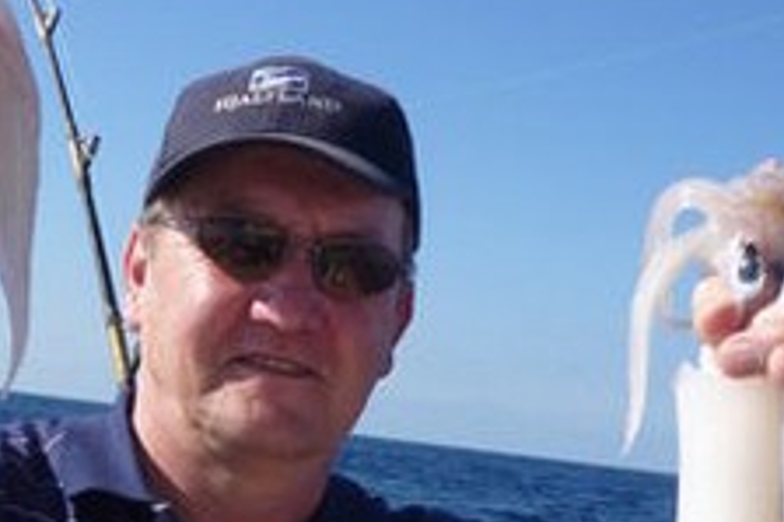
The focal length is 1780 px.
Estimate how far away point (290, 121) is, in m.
1.04
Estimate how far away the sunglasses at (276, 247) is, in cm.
111.3
